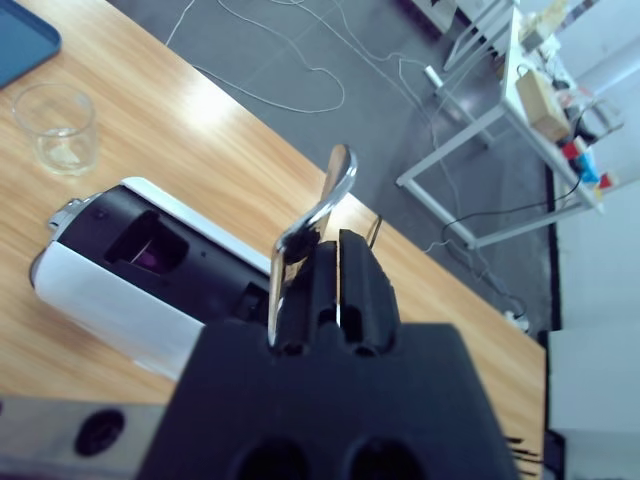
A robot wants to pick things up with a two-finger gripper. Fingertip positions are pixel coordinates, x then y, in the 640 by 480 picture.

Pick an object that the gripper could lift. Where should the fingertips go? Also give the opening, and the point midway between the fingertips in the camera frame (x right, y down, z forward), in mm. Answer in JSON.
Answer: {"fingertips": [[5, 116], [100, 109]], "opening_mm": 90, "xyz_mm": [-302, -157, 318]}

